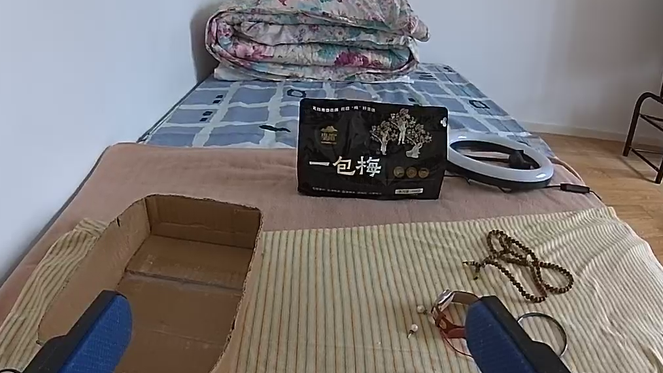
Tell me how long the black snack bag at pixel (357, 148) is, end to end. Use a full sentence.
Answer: The overall length of the black snack bag at pixel (357, 148) works out to 23.6 centimeters.
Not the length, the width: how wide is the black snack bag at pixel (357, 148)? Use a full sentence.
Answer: In reality, the black snack bag at pixel (357, 148) is 14.8 centimeters wide.
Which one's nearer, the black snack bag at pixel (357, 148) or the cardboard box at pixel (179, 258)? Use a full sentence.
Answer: Between the cardboard box at pixel (179, 258) and the black snack bag at pixel (357, 148), the nearer to the camera turns out to be the cardboard box.
